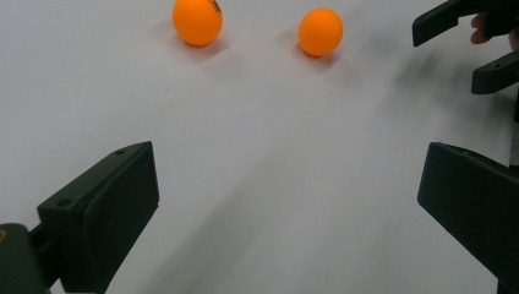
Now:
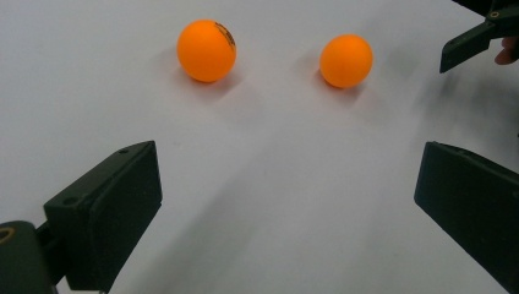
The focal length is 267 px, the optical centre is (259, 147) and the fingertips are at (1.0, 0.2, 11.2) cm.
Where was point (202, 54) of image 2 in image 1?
[192, 18]
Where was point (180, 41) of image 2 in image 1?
[175, 8]
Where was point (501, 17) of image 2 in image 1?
out of view
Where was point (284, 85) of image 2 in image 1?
[266, 52]
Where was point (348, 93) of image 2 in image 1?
[323, 62]
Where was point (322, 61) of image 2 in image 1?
[299, 32]
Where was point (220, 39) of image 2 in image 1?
[208, 6]
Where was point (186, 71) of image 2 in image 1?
[180, 35]
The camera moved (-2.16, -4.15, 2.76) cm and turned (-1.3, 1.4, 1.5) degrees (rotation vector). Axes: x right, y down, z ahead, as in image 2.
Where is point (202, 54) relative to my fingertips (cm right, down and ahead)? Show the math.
Match in image 1: (192, 18)
Lens distortion: small
Corrected for the turn = (192, 18) rotated by (1.3, -1.4, -1.5) degrees = (181, 11)
Parallax in y = 11 - 54 = -43 px
Pixels from centre = 11 - 147 = -136 px
Depth = (focal length * move down - pixels from centre * move ahead) / parallax = (267 * (-4.15) - (-136) * 2.76) / (-43) = (-1108.05 - (-375.36)) / (-43) = -732.69 / (-43) = 17.0 cm
Right of the camera = (x - centre x) * depth / focal length = (202 - 259) * 17.0 / 267 = -3.6 cm
Down from the camera = (y - centre y) * depth / focal length = (54 - 147) * 17.0 / 267 = -5.9 cm
From the fingertips = (right, down, depth) - fingertips = (-3.6, -5.9, 17.0) - (1.0, 0.2, 11.2) = (-4.6, -6.1, 5.8) cm
If I closed now, would that point be between the fingertips? no
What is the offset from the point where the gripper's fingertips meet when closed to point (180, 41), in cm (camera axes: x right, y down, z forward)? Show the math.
Match in image 1: (175, 8)
Lens distortion: small
Corrected for the turn = (175, 8) rotated by (1.3, -1.4, -1.5) degrees = (163, 1)
Parallax in y = 1 - 41 = -40 px
Pixels from centre = 1 - 147 = -146 px
Depth = (focal length * move down - pixels from centre * move ahead) / parallax = (267 * (-4.15) - (-146) * 2.76) / (-40) = (-1108.05 - (-402.96)) / (-40) = -705.09 / (-40) = 17.6 cm
Right of the camera = (x - centre x) * depth / focal length = (180 - 259) * 17.6 / 267 = -5.2 cm
Down from the camera = (y - centre y) * depth / focal length = (41 - 147) * 17.6 / 267 = -7.0 cm
From the fingertips = (right, down, depth) - fingertips = (-5.2, -7.0, 17.6) - (1.0, 0.2, 11.2) = (-6.2, -7.2, 6.4) cm
If I closed now, would that point be between the fingertips? no
